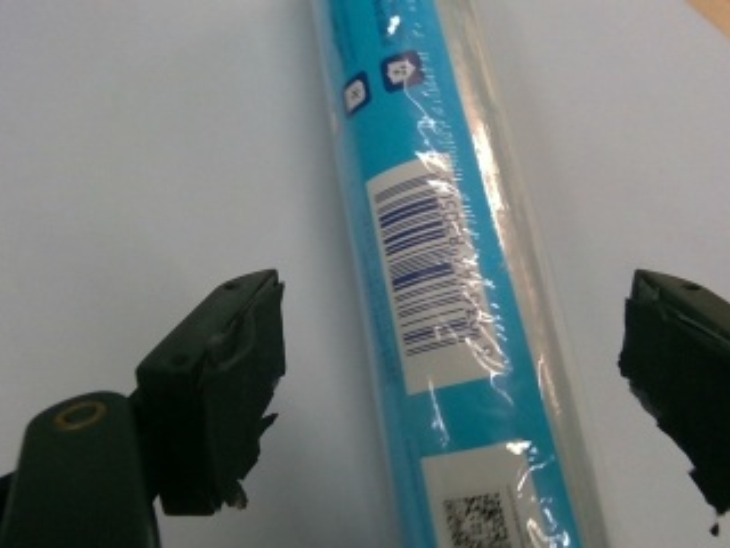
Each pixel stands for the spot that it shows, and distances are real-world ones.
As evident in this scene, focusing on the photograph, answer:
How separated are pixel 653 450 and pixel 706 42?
18.1 centimetres

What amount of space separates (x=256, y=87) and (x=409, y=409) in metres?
0.150

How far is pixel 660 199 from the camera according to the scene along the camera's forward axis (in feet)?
0.630

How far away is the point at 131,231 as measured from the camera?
192mm

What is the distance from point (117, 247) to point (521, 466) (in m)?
0.158

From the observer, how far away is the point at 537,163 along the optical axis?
19.9cm

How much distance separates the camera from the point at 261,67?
0.211 m

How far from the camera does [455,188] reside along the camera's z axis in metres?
0.129

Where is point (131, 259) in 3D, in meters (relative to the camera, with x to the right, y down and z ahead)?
(-0.084, -0.005, 0.189)

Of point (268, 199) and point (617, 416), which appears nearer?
point (617, 416)

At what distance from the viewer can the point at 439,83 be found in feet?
0.454

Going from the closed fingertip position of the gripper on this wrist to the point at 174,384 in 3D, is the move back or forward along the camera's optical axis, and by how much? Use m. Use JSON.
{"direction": "back", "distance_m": 0.043}

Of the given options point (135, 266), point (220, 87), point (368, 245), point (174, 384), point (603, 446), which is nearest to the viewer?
point (174, 384)

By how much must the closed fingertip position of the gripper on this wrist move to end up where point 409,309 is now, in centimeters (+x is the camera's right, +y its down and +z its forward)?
(-0.8, 0.3, 1.5)

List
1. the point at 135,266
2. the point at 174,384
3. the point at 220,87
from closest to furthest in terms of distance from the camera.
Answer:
the point at 174,384, the point at 135,266, the point at 220,87

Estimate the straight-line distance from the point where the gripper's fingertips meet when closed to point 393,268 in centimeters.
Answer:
2.4

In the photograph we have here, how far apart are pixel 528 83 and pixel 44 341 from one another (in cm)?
21.1

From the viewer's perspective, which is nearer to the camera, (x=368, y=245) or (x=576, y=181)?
(x=368, y=245)

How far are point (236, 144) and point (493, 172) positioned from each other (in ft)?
0.370

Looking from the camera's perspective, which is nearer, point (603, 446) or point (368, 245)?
point (368, 245)

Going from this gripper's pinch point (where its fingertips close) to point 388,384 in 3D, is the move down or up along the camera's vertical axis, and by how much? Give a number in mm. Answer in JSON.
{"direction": "down", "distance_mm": 22}

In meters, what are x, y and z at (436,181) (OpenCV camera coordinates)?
(0.019, -0.025, 0.130)

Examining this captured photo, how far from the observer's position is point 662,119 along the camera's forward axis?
7.89 inches

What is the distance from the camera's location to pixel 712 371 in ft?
0.228

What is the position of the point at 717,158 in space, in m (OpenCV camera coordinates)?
(0.149, -0.049, 0.195)

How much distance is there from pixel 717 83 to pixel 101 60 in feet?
0.859

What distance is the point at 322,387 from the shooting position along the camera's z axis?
17.5 cm
